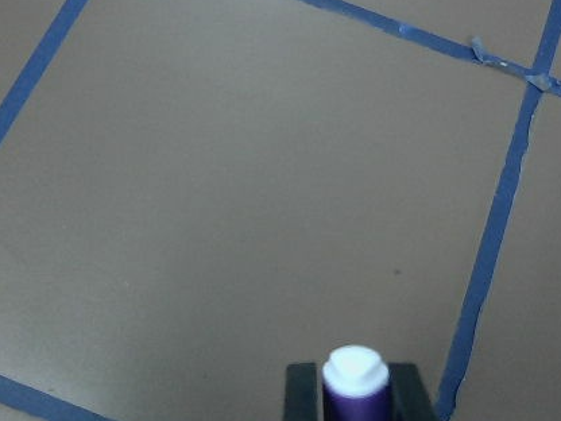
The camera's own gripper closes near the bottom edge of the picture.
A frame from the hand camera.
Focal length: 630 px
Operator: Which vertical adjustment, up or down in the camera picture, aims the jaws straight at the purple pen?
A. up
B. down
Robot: A
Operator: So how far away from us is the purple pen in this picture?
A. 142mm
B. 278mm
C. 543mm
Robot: A
